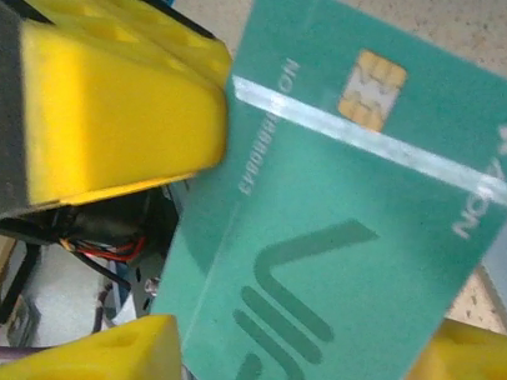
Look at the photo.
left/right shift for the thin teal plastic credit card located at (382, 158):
0.014 m to the right
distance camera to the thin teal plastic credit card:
0.075 m
